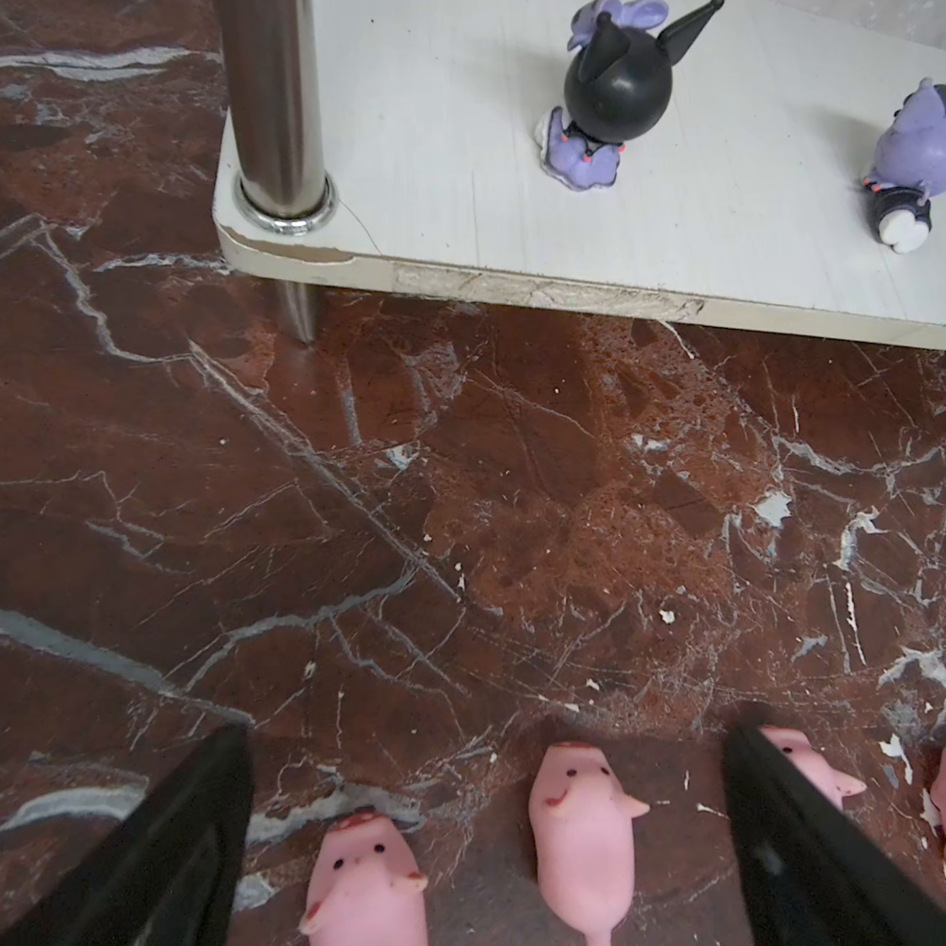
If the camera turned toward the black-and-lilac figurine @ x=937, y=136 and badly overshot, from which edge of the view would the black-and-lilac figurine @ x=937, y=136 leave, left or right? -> Left.
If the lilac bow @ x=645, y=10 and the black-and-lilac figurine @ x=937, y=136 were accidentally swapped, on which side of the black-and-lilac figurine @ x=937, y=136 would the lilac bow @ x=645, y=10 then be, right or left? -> Right.
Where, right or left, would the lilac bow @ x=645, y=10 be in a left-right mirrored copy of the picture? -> Left.
